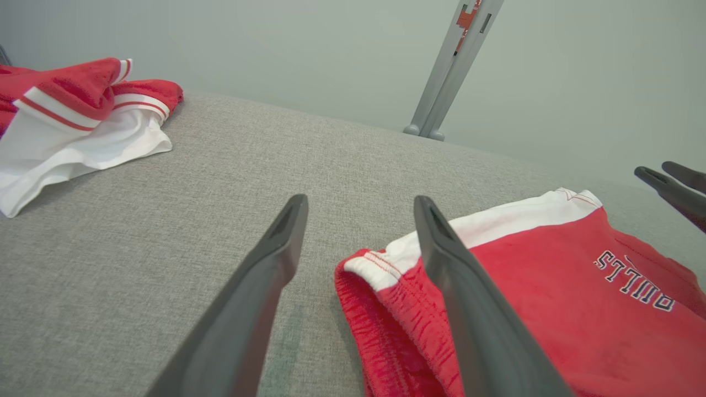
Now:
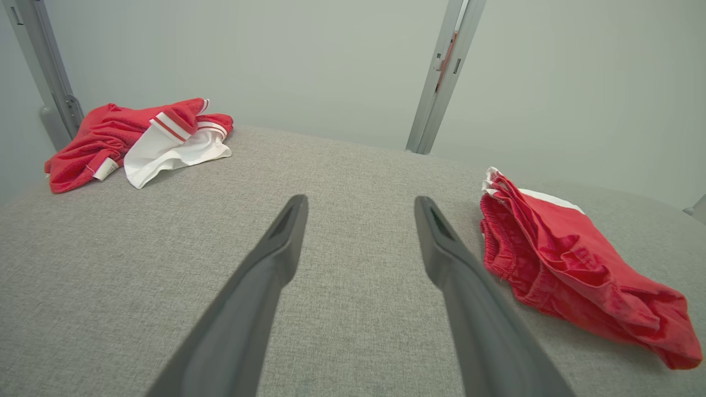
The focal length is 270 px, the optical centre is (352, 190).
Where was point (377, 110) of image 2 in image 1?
[381, 74]
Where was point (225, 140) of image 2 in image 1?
[166, 121]
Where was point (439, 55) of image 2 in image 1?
[465, 6]
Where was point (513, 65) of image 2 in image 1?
[554, 27]
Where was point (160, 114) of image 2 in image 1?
[31, 92]
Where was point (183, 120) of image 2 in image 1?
[79, 99]
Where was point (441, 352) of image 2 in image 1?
out of view
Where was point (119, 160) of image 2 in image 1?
out of view
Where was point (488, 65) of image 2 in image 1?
[525, 25]
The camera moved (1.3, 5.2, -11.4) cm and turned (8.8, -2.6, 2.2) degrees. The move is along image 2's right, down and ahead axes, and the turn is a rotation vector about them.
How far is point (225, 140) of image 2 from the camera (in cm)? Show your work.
Match in image 1: (166, 121)
Lens distortion: small
Without the rotation = (166, 121) rotated by (-8.8, 2.6, -2.2) degrees = (186, 172)
Shift in x = 186 - 225 = -39 px
Pixels from centre = 186 - 352 = -166 px
Depth = (focal length · move right - pixels from centre · move ahead) / shift = (270 · 1.3 - (-166) · (-11.4)) / (-39) = (351 - 1892.4) / (-39) = -1541.4 / (-39) = 39.5 cm
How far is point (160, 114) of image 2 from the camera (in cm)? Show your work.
Match in image 1: (31, 92)
Lens distortion: too large to triangulate
Depth by eye ≈ 28.1 cm
